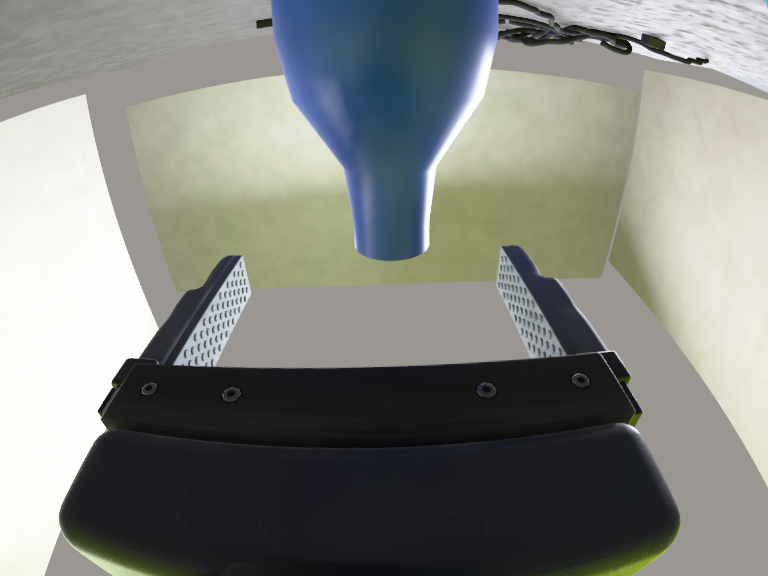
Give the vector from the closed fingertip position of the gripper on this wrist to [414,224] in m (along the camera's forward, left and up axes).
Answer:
(-0.036, -0.016, 0.013)

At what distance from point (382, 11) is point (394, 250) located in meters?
0.078

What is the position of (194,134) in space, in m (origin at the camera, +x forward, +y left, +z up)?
(3.680, 2.115, 1.713)

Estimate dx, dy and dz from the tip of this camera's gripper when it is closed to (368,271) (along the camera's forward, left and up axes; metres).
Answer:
(4.561, 0.186, 0.196)

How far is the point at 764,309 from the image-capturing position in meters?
1.779

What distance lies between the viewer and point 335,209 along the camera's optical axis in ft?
13.969

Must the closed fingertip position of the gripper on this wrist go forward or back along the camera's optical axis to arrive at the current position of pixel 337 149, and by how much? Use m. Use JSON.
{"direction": "back", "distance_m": 0.053}

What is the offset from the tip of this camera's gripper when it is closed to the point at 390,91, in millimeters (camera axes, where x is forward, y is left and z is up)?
(-78, -7, 40)

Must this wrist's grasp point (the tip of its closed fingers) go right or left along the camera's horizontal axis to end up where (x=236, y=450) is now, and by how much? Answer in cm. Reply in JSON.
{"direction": "left", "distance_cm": 2.0}

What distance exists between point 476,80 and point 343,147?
43mm

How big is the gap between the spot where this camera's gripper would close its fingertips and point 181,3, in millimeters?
674

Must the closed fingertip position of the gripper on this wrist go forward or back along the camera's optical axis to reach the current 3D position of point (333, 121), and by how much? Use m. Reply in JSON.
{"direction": "back", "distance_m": 0.066}

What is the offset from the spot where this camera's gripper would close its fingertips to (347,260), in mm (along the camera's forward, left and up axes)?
(4469, 438, 326)

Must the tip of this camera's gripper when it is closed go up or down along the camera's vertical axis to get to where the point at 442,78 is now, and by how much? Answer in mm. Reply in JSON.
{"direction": "up", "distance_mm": 45}

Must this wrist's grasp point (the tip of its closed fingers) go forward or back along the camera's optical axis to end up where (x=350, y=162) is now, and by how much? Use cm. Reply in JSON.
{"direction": "back", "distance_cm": 5.1}

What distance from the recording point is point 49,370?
1.721 metres

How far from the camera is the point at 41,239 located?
169.7 centimetres

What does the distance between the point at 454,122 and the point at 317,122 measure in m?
0.040

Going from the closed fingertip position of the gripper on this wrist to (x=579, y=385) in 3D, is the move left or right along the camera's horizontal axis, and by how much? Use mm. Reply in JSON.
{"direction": "right", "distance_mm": 45}

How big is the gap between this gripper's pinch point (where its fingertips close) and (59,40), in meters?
0.756
